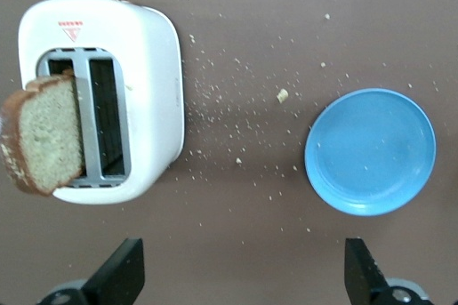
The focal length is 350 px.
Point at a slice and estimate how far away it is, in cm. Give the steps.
Pixel: (39, 140)
Endpoints: (32, 81), (45, 195)
Span in pixels = sqrt((45 - 32)^2 + (195 - 81)^2) = 115 px
Real span: about 10.5 cm
Depth = focal length * real span / span in pixels = 350 * 10.5 / 115 = 32.0 cm
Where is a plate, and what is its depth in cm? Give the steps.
Pixel: (369, 158)
Endpoints: (305, 152), (435, 152)
Span in pixels = 435 - 305 = 130 px
Real span: about 19.7 cm
Depth = focal length * real span / span in pixels = 350 * 19.7 / 130 = 53.0 cm
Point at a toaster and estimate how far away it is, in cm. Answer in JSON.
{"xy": [118, 45], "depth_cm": 34.0}
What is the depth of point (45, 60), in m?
0.345
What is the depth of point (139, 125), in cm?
35.8
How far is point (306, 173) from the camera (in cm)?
54.3
